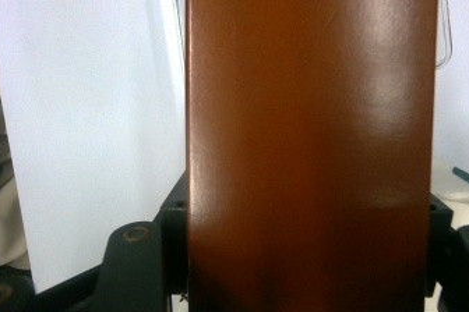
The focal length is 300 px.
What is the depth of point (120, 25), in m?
0.24
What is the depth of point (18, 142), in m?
0.24
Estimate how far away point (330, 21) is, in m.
0.07
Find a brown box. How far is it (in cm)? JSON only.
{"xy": [310, 167], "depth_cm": 7.0}
